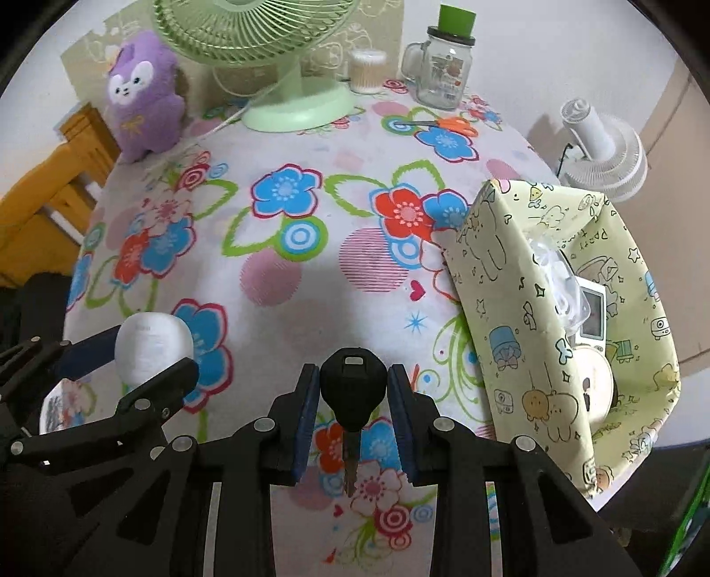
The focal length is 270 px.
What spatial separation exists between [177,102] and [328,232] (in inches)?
13.44

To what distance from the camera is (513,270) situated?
0.13 metres

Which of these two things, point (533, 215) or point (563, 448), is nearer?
point (563, 448)

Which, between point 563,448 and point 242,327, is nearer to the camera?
point 563,448

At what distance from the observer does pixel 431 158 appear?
285mm

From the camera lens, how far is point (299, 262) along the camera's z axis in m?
0.23

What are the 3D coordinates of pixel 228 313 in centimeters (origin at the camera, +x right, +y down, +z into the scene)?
(-10.2, 0.8, 20.8)

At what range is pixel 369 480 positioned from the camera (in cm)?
16.3

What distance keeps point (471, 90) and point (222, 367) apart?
2.064ft

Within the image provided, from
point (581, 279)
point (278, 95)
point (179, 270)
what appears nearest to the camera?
point (581, 279)

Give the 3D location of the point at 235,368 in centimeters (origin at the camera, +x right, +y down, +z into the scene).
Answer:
(-8.9, 5.0, 19.2)

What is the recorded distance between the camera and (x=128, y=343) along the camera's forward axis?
0.367ft

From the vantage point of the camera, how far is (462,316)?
21.0cm

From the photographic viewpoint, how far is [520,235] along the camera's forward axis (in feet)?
0.41

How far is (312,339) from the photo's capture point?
0.20m

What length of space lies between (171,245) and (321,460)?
0.25 m

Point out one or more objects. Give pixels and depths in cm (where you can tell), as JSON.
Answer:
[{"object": "black-headed key", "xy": [353, 390], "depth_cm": 11.9}, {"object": "pale green patterned fabric bin", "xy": [554, 319], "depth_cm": 10.7}, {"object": "small white fan", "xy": [598, 147]}]

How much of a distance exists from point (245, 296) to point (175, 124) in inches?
13.24
